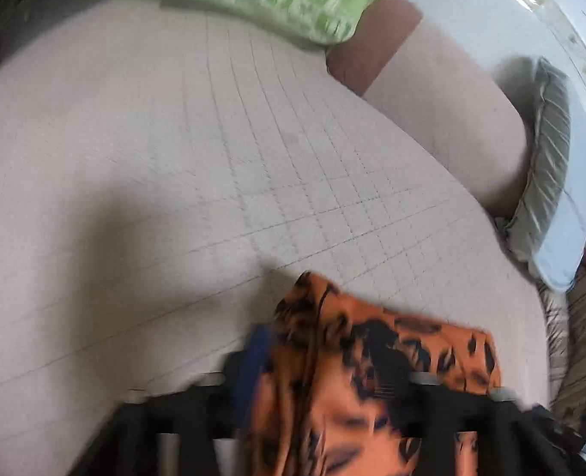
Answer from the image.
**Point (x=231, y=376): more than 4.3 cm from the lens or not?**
yep

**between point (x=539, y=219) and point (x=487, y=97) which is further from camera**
point (x=539, y=219)

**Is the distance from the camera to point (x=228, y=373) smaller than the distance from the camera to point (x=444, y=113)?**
yep

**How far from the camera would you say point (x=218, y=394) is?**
6.6 cm

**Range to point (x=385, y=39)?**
31.6 cm

